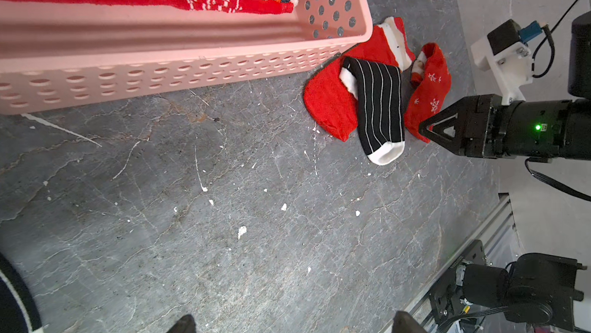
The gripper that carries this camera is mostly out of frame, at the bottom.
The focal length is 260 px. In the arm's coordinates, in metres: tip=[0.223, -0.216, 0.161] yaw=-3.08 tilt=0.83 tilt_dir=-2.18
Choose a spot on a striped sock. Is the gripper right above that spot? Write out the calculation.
Striped sock: at (372, 84)
Spot straight below the gripper: (197, 273)
Offset right in the picture ≈ 0.202 m
Offset up in the picture ≈ 0.207 m
Picture right, in the arm's axes = (cos(yaw), sin(yaw)) = (cos(-3.08), sin(-3.08)) = (-0.998, -0.062)
Picture up, in the arm's axes = (-sin(yaw), cos(yaw)) = (0.062, -0.998)
Move = offset right × picture right + offset up × picture up = 0.202 × (-0.998, -0.062) + 0.207 × (0.062, -0.998) = (-0.189, -0.219) m
Target = tip + move = (0.223, -0.216) + (-0.189, -0.219) = (0.034, -0.435) m
Distance to move = √((-0.189)² + (-0.219)²) = 0.289 m
Lined up (within 0.02 m)? 0.289 ≥ 0.02, so no
